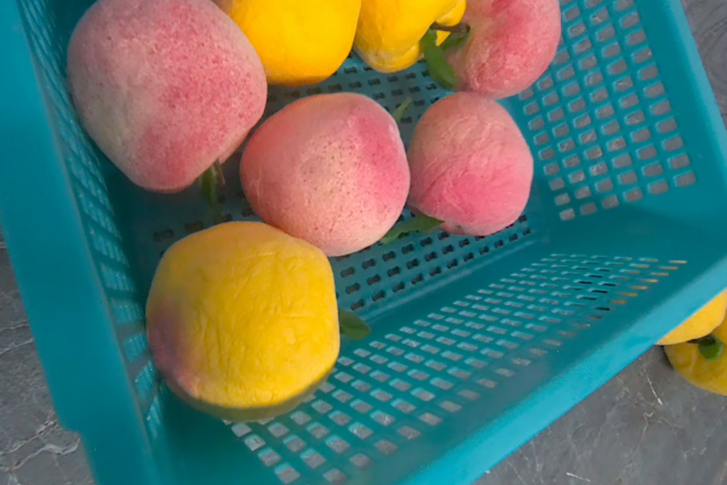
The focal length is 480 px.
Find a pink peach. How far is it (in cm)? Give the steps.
Pixel: (167, 76)
Endpoints: (93, 139), (230, 19)
Size in the image = sqrt((230 - 93)**2 + (139 - 19)**2) = 182 px
Physical size ~ 6.5 cm
Distance from the camera = focal length * physical size / size in the image = 480 * 6.5 / 182 = 17.1 cm
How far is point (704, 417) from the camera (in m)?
0.394
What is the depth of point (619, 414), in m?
0.350
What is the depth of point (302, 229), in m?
0.209
